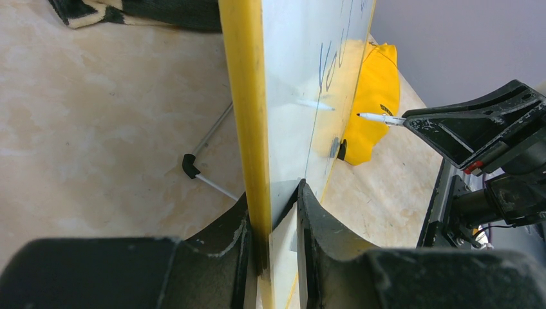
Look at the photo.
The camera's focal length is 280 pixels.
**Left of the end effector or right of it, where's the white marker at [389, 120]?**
Right

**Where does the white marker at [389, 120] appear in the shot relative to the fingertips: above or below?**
Above

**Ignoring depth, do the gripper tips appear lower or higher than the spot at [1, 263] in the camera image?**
Higher

